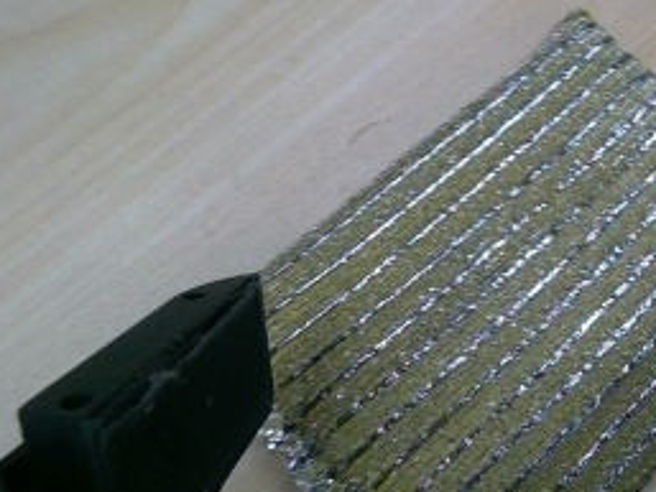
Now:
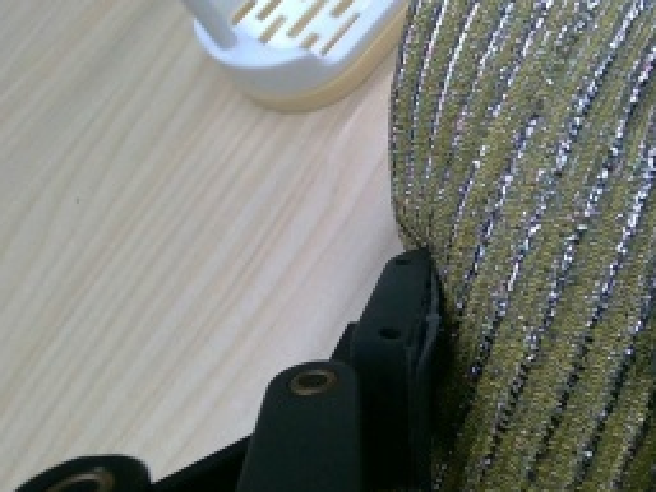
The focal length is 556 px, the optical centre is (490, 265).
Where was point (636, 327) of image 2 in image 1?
moved
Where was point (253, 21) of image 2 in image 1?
out of view
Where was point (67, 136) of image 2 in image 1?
out of view
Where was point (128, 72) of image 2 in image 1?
out of view
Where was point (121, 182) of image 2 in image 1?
out of view
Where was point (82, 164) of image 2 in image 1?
out of view
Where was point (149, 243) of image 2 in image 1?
out of view
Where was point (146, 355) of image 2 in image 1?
out of view
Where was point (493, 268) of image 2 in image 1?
moved
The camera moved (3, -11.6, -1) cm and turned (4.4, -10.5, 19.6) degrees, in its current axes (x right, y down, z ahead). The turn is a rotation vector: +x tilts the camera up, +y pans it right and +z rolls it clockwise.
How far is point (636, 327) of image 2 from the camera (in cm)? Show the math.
In image 1: it moved, so can't triangulate
Depth by eye ≈ 7.9 cm
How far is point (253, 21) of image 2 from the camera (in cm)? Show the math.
In image 1: out of view, so can't triangulate
Depth by eye ≈ 21.3 cm
